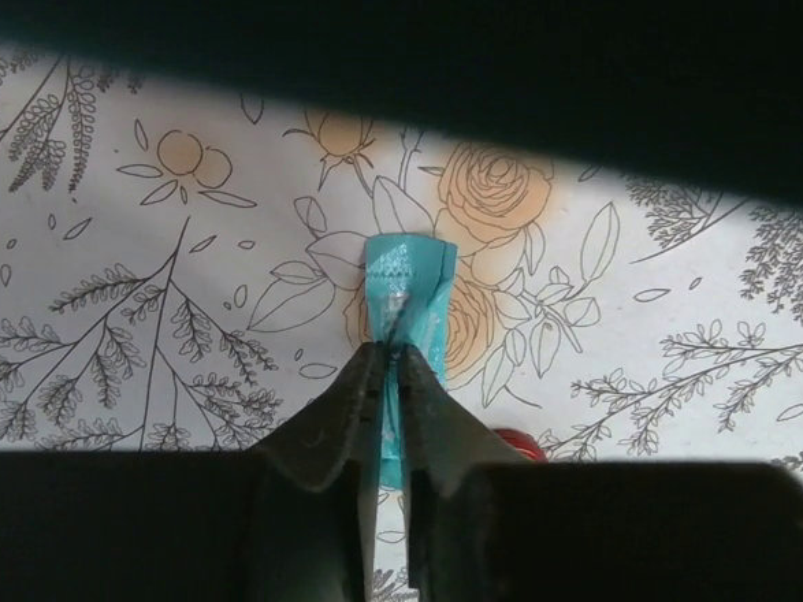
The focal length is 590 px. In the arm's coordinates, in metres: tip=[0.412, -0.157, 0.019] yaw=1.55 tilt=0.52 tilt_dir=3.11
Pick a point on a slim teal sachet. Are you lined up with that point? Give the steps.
Slim teal sachet: at (409, 270)
Where the gripper would land: (389, 342)
Error right in the image ~ 0.005 m
Error up in the image ~ 0.022 m
Image right, in the arm's axes = (cos(yaw), sin(yaw)) = (cos(1.55), sin(1.55)) = (0.021, 1.000)
Image up, in the arm's axes = (-sin(yaw), cos(yaw)) = (-1.000, 0.021)
Move = error right * image right + error up * image up = 0.005 * (0.021, 1.000) + 0.022 * (-1.000, 0.021) = (-0.022, 0.005) m
Goal = tip + move = (0.412, -0.157) + (-0.022, 0.005) = (0.390, -0.152) m
Distance to move = sqrt((-0.022)**2 + 0.005**2) = 0.023 m
Lined up (within 0.02 m)? 0.023 >= 0.02, so no
